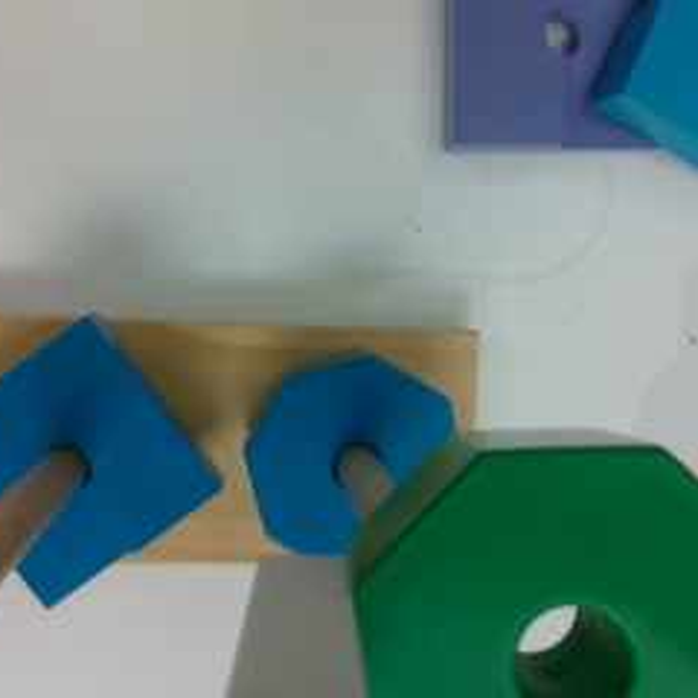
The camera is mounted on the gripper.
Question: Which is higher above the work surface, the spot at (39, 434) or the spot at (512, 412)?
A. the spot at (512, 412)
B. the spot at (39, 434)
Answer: B.

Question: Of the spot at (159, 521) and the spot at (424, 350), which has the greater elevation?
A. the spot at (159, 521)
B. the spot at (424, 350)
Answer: A.

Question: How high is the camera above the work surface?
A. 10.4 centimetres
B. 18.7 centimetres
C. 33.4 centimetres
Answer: C.

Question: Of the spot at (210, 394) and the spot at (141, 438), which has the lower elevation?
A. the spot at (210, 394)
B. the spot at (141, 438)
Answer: A.

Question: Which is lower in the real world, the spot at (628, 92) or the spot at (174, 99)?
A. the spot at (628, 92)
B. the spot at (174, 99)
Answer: B.

